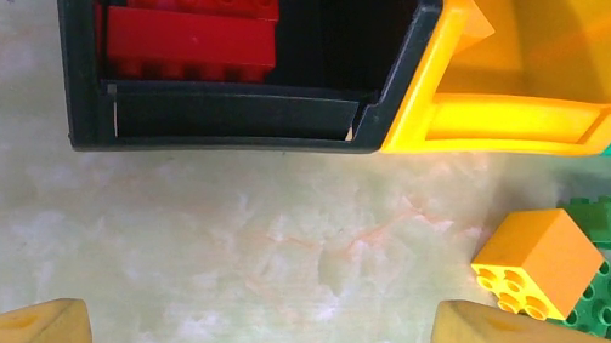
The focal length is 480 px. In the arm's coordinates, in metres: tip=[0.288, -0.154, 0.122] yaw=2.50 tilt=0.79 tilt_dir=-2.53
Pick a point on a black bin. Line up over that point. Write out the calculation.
Black bin: pixel (232, 114)
Where the gripper would land: (183, 274)
Error right in the picture: about 0.010 m
Error up in the picture: about 0.057 m
Picture right, in the arm's axes = (cos(yaw), sin(yaw)) = (cos(2.50), sin(2.50)) = (-0.801, 0.598)
Picture up, in the arm's axes = (-sin(yaw), cos(yaw)) = (-0.598, -0.801)
Move = error right * picture right + error up * picture up = 0.010 * (-0.801, 0.598) + 0.057 * (-0.598, -0.801) = (-0.042, -0.040) m
New position = tip + move = (0.288, -0.154) + (-0.042, -0.040) = (0.246, -0.194) m
Distance to move = sqrt((-0.042)^2 + (-0.040)^2) = 0.058 m
Lined up to begin with (within 0.02 m)? 0.058 >= 0.02, so no
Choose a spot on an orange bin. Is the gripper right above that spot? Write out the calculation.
Orange bin: pixel (498, 123)
Where the gripper would land: (183, 274)
Error right in the picture: about 0.128 m
Error up in the picture: about 0.064 m
Picture right, in the arm's axes = (cos(yaw), sin(yaw)) = (cos(2.50), sin(2.50)) = (-0.801, 0.598)
Picture up, in the arm's axes = (-sin(yaw), cos(yaw)) = (-0.598, -0.801)
Move = error right * picture right + error up * picture up = 0.128 * (-0.801, 0.598) + 0.064 * (-0.598, -0.801) = (-0.141, 0.025) m
New position = tip + move = (0.288, -0.154) + (-0.141, 0.025) = (0.147, -0.129) m
Distance to move = sqrt((-0.141)^2 + 0.025^2) = 0.143 m
Lined up (within 0.02 m)? 0.143 >= 0.02, so no
